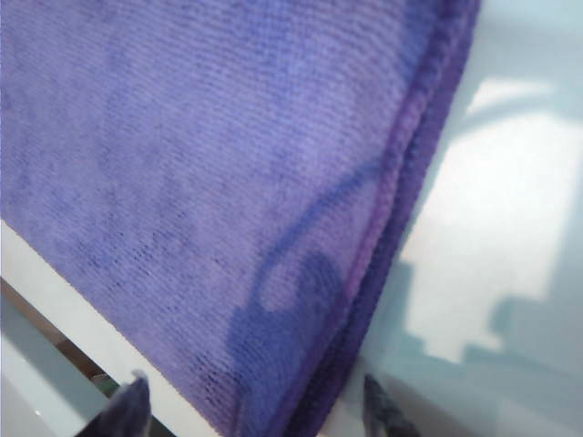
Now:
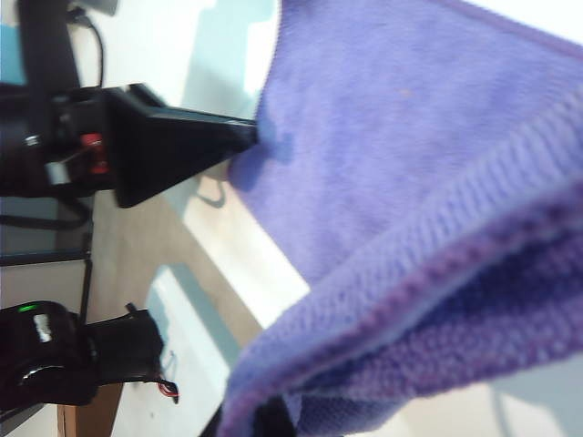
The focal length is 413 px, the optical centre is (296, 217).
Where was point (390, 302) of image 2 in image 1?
moved
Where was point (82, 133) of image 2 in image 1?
out of view
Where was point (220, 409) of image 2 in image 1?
on the gripper
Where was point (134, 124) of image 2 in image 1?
out of view
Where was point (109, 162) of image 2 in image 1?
out of view
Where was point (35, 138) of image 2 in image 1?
out of view
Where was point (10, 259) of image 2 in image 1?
out of view
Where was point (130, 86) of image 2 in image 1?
out of view
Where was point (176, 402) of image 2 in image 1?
out of view
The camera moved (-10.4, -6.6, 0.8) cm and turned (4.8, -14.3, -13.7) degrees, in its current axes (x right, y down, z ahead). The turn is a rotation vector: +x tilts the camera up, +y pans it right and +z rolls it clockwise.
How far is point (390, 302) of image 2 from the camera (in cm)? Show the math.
Match in image 1: it moved, so can't triangulate
Depth ≈ 9.0 cm
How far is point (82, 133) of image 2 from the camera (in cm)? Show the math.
Match in image 1: out of view, so can't triangulate
Depth ≈ 19.9 cm
